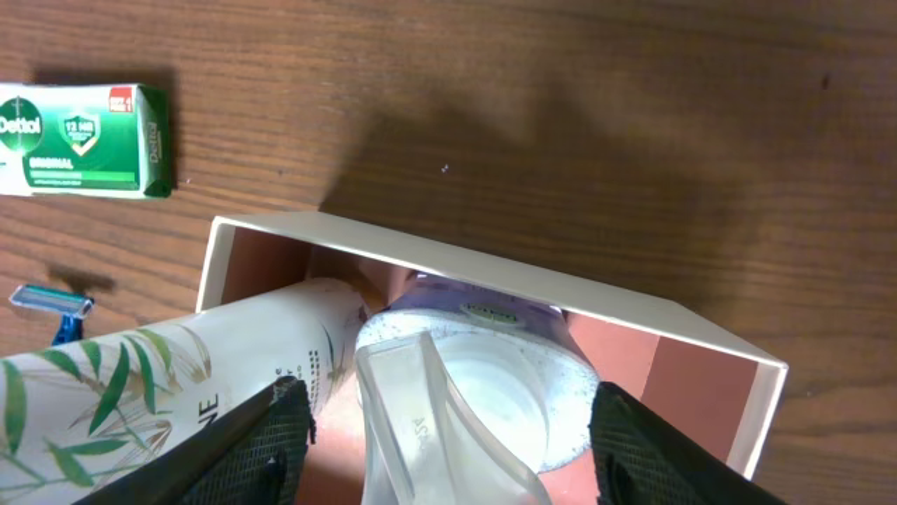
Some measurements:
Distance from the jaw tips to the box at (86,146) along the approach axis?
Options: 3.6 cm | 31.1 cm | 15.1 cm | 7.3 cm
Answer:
15.1 cm
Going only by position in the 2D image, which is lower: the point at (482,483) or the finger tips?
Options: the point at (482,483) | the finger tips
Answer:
the point at (482,483)
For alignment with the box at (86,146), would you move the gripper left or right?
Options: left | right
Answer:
left
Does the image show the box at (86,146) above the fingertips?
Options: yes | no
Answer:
yes
